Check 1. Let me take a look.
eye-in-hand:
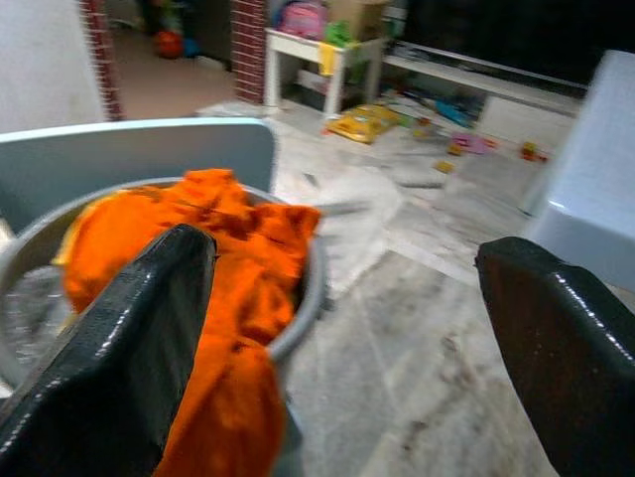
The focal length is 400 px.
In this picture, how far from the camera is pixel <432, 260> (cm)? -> Maybe 131.5 cm.
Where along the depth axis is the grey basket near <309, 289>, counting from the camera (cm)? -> The camera is 41.9 cm from the grey basket near <309, 289>.
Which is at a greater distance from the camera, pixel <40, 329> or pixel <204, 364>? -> Pixel <40, 329>.
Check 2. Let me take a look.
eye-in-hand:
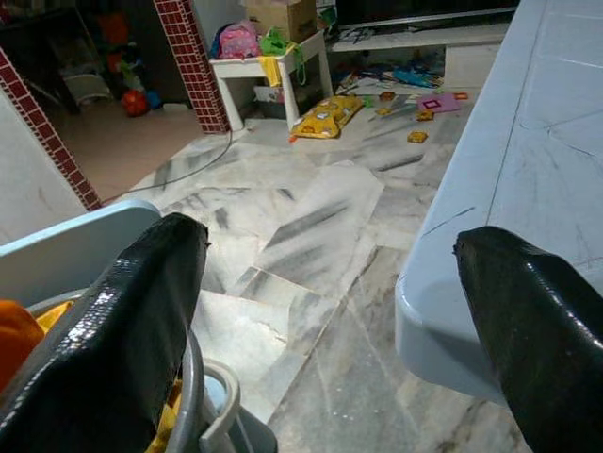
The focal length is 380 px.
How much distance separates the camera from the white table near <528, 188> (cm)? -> Its depth is about 20.4 cm.
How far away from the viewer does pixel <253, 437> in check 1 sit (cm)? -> About 30.9 cm.
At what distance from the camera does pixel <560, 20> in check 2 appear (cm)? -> Pixel <560, 20> in check 2 sits about 41.9 cm away.
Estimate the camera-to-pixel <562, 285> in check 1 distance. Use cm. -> Pixel <562, 285> in check 1 sits about 7.1 cm away.
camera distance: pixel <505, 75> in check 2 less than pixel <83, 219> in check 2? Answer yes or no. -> yes
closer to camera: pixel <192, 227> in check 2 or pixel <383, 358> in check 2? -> Pixel <192, 227> in check 2 is nearer the lens.
